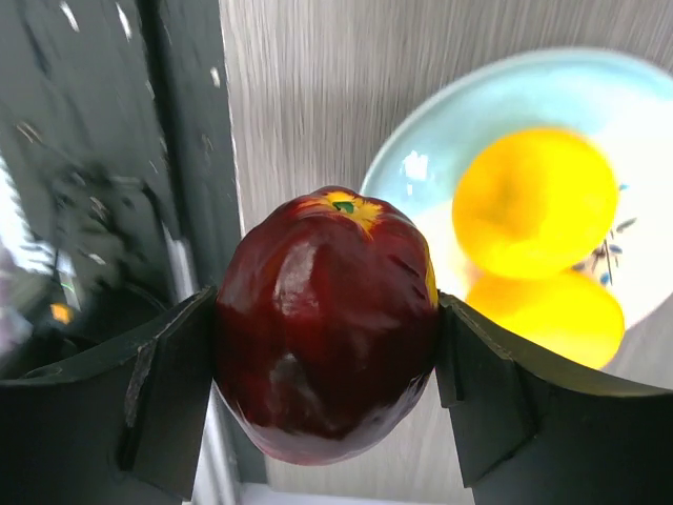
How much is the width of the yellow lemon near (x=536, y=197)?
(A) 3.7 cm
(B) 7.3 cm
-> B
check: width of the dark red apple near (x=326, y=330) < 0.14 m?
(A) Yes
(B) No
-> A
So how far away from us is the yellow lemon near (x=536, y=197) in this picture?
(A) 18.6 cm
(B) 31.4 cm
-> A
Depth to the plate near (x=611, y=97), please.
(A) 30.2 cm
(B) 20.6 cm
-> B
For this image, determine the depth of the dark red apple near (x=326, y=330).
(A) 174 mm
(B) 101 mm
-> B
